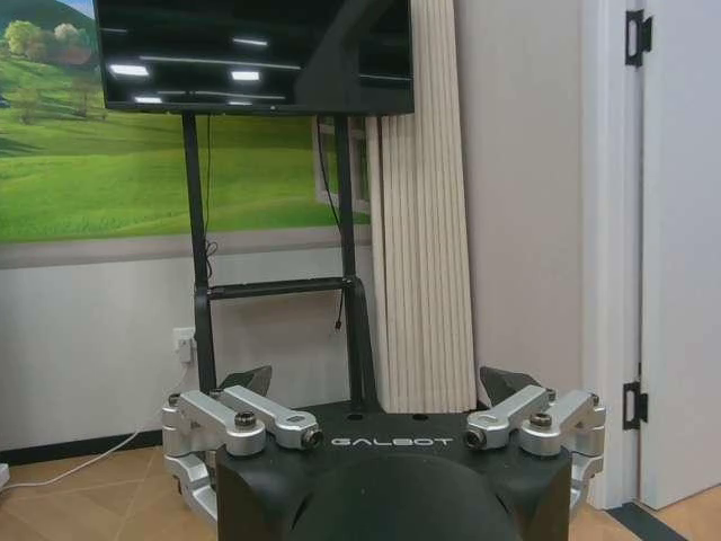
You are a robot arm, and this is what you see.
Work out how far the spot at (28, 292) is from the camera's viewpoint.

1470 mm.

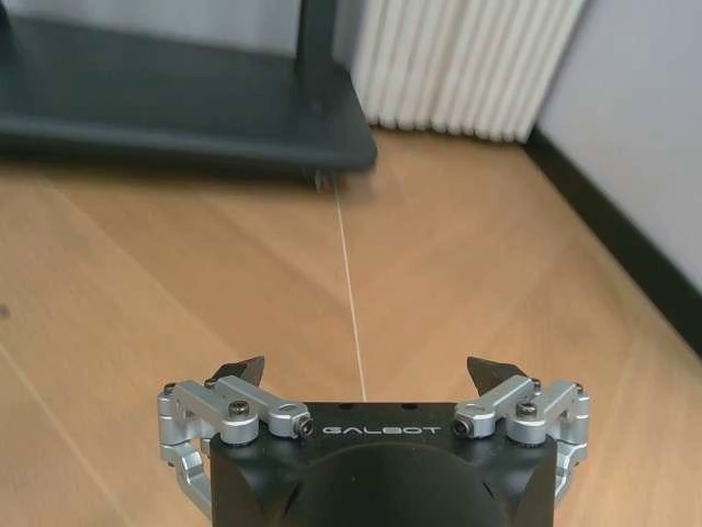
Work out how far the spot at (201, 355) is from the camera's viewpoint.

406 mm.

